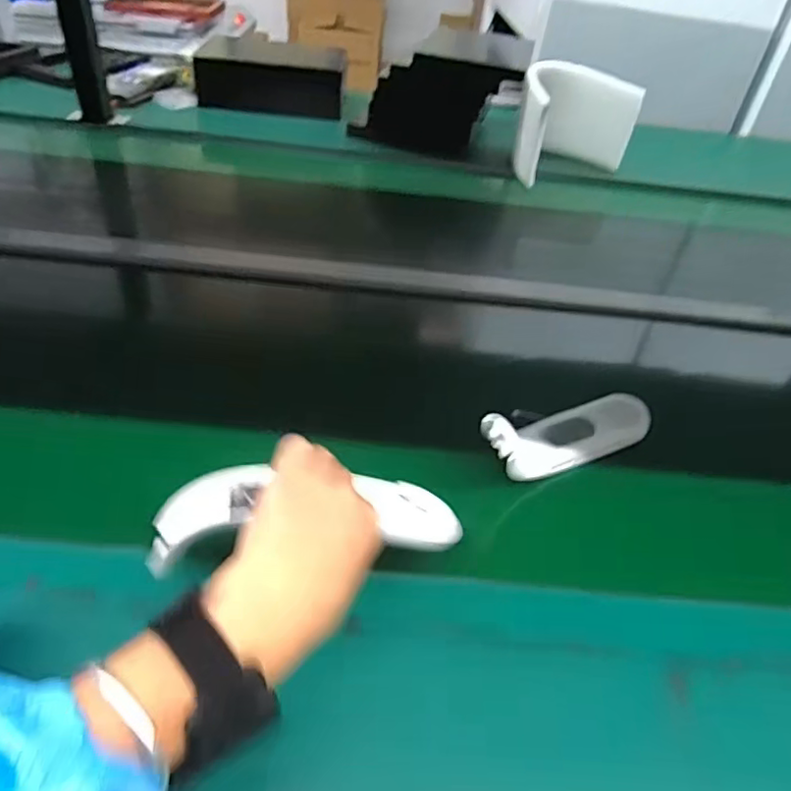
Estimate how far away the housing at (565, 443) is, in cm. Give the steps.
Endpoints: (489, 445), (652, 418)
Actual size ≈ 14.8 cm
Apparent size = sqrt((652 - 489)^2 + (445 - 418)^2) = 165 px
Focal length ≈ 600 px
Distance = focal length * actual size / apparent size = 600 * 14.8 / 165 = 53.8 cm
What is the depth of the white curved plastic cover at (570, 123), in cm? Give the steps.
Endpoints: (518, 124), (636, 123)
Actual size ≈ 20.0 cm
Apparent size = sqrt((636 - 518)^2 + (124 - 123)^2) = 118 px
Distance = focal length * actual size / apparent size = 600 * 20.0 / 118 = 101.7 cm
